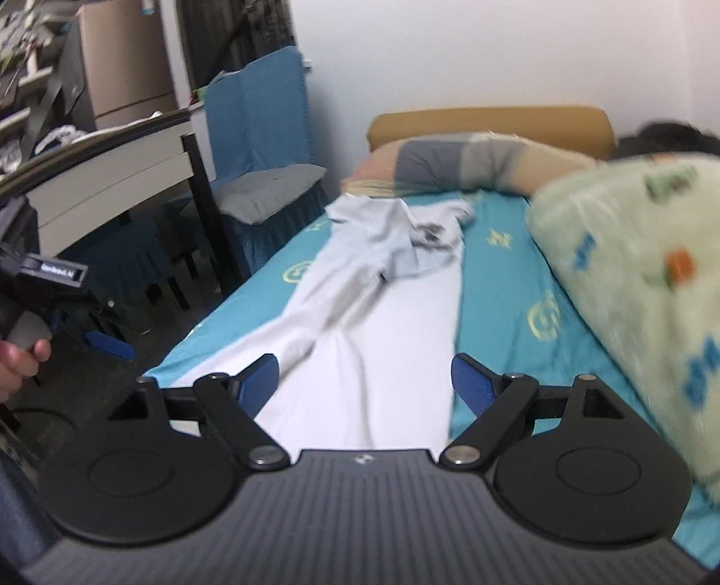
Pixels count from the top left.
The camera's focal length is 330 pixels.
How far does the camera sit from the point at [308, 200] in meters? The point at [308, 200] sits about 1.165 m away.
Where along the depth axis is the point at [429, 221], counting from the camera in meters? The depth is 0.580 m.
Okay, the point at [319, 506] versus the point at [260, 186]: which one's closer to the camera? Pretty sure it's the point at [319, 506].
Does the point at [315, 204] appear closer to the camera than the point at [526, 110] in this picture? No.
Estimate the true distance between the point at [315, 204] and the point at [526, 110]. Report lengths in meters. I'd say 0.811 m.
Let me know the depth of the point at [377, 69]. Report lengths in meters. It's about 1.073 m away.
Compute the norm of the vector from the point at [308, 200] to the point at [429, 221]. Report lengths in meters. They're about 0.691 m apart.
